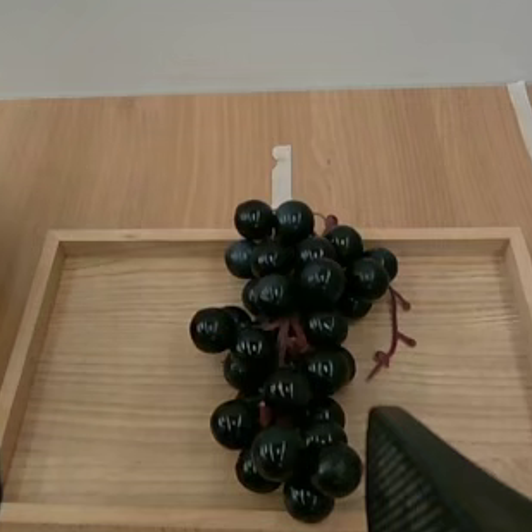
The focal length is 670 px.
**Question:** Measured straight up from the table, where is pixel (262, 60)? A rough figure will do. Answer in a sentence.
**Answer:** It's 26 millimetres up.

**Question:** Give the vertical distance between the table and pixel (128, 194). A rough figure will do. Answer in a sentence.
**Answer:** Its height is 0 millimetres.

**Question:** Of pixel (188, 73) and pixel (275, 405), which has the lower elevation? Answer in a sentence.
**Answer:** Pixel (188, 73) is lower.

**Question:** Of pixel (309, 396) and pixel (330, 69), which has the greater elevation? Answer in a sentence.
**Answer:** It's pixel (309, 396).

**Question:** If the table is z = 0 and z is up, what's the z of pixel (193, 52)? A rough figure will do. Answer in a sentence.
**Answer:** Its height is 34 millimetres.

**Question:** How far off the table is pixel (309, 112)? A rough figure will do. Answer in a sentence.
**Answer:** Its height is 0 millimetres.

